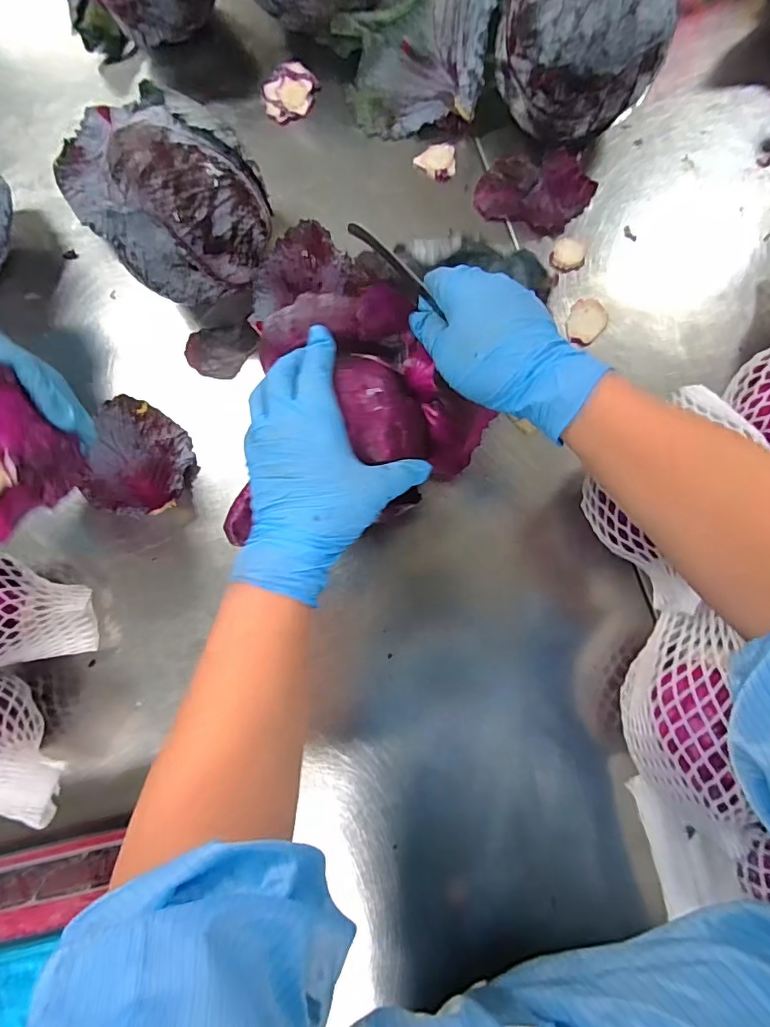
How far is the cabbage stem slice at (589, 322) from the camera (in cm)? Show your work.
Edges: (586, 298), (586, 347)
Physical span ≈ 4.7 cm
Span in pixels = 347 - 298 = 49 px
Focal length ≈ 500 px
Depth = focal length × physical span / span in pixels = 500 × 4.7 / 49 = 48.0 cm
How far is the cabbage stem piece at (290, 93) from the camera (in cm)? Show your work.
Edges: (309, 71), (270, 118)
Physical span ≈ 6.6 cm
Span in pixels = √((309 - 270)² + (118 - 71)²) = 61 px
Depth = focal length × physical span / span in pixels = 500 × 6.6 / 61 = 54.1 cm
